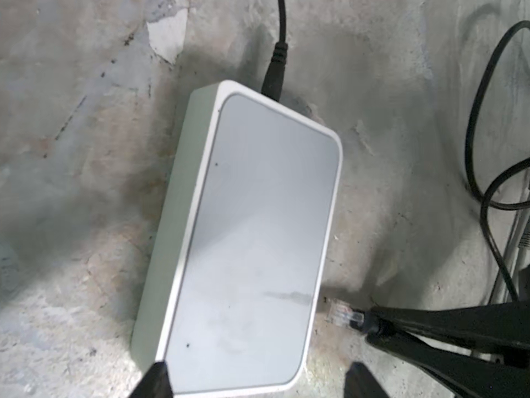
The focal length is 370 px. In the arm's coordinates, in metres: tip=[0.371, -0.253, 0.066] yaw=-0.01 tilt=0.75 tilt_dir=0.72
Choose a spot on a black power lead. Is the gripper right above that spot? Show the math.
Black power lead: at (274, 75)
Spot straight below the gripper: (189, 327)
Offset right in the picture ≈ 0.041 m
Offset up in the picture ≈ 0.086 m
Picture right, in the arm's axes = (cos(yaw), sin(yaw)) = (cos(-0.01), sin(-0.01)) = (1.000, -0.010)
Picture up, in the arm's axes = (-sin(yaw), cos(yaw)) = (0.010, 1.000)
Move = offset right × picture right + offset up × picture up = 0.041 × (1.000, -0.010) + 0.086 × (0.010, 1.000) = (0.042, 0.086) m
New position = tip + move = (0.371, -0.253) + (0.042, 0.086) = (0.413, -0.167) m
Length of the move = √(0.042² + 0.086²) = 0.096 m
Lined up (within 0.02 m)? 0.096 ≥ 0.02, so no
